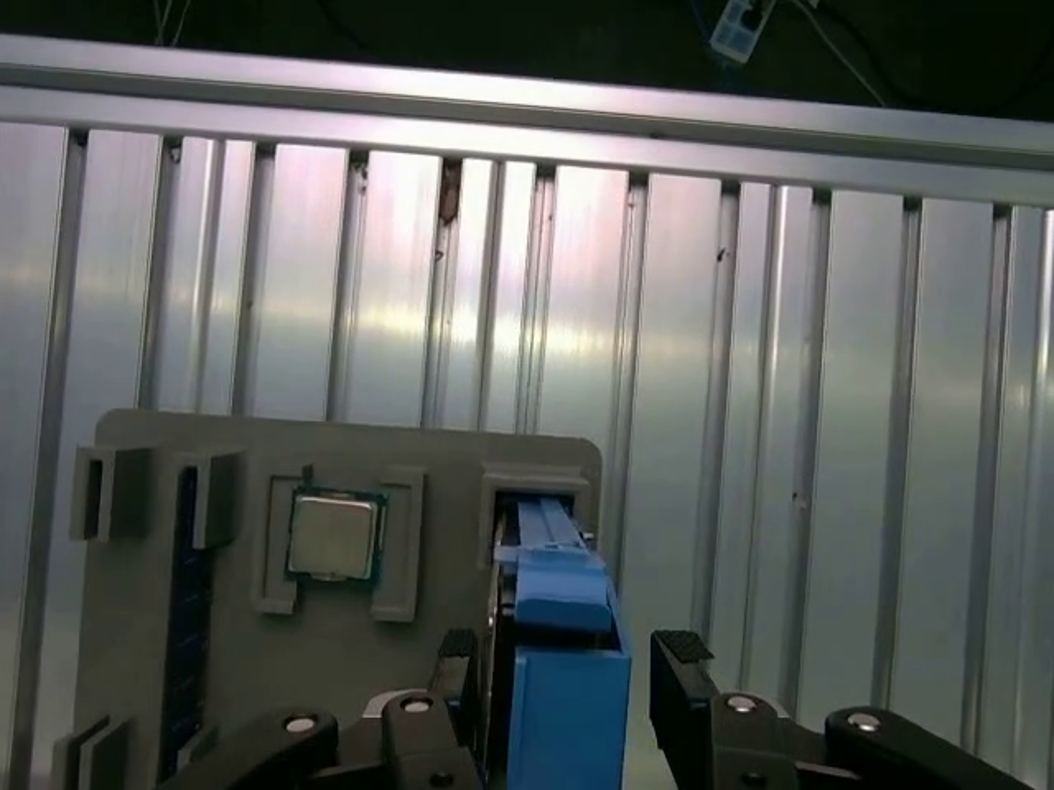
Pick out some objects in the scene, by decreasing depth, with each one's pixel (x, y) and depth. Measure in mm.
1. computer processor chip: [333, 535], 252 mm
2. blue plastic block: [560, 583], 118 mm
3. blue plastic block: [570, 706], 113 mm

